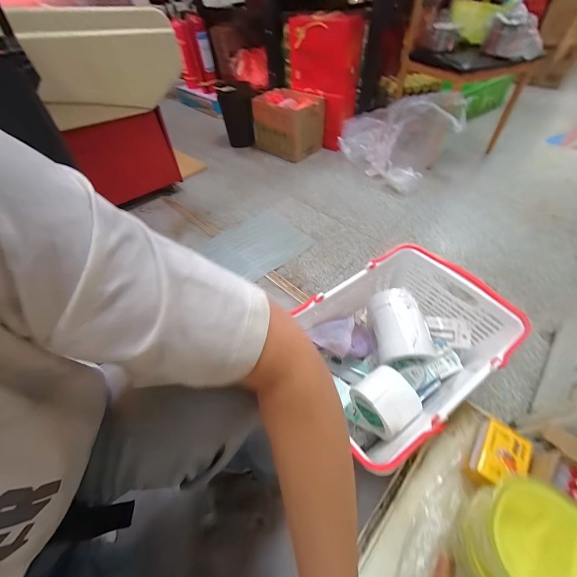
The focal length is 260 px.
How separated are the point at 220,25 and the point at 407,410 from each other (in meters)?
2.216

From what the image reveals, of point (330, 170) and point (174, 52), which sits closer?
point (174, 52)

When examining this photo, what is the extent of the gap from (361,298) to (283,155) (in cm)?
117.9

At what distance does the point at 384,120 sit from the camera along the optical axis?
121.5 centimetres

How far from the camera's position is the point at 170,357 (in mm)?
156

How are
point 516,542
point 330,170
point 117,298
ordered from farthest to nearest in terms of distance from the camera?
point 330,170, point 516,542, point 117,298

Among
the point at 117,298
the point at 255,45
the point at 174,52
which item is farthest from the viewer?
the point at 255,45

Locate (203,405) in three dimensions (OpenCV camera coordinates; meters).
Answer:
(-0.072, 0.098, 0.222)

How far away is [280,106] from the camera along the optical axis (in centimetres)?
132.3

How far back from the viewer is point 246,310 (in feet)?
0.617

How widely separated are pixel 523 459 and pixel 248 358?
1.620ft

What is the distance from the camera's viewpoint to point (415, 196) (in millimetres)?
1188

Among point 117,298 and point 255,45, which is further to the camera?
point 255,45

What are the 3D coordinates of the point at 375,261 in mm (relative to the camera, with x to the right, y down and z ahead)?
(209, -65, 632)

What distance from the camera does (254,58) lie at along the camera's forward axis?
1690 millimetres

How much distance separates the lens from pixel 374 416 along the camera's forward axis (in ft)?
1.804

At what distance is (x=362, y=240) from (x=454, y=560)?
2.943ft

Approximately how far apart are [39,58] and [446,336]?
143.3cm

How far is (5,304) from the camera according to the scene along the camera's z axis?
116 mm

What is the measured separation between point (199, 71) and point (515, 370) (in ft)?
7.710

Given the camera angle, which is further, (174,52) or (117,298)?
(174,52)

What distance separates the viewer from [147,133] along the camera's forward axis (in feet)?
3.379

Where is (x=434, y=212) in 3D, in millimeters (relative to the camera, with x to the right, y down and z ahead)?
(620, -323, 1119)
